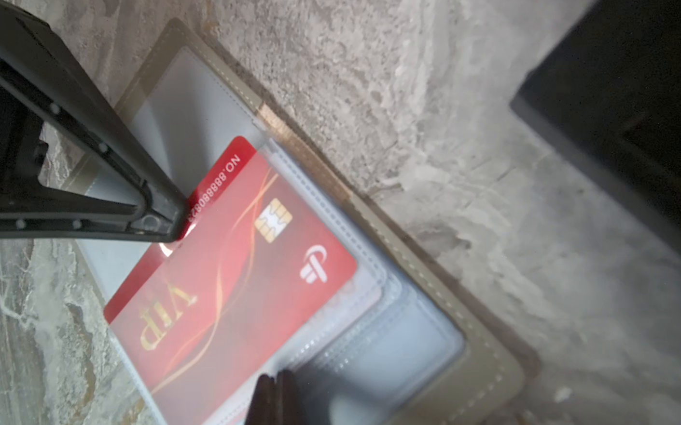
From the card holder at [492, 363] to pixel [557, 109] it is 5.7 cm.
The card holder at [492, 363] appears at a camera distance of 8.9 cm.
The red card at [231, 283] appears at a camera distance of 9.7 cm.
Looking through the camera, pixel [190, 269] is about 10.0 cm away.
Along the camera's viewing axis, pixel [459, 236] is 9.5 cm out.
Between pixel [557, 109] and pixel [343, 254], the one more in the foreground is pixel [557, 109].
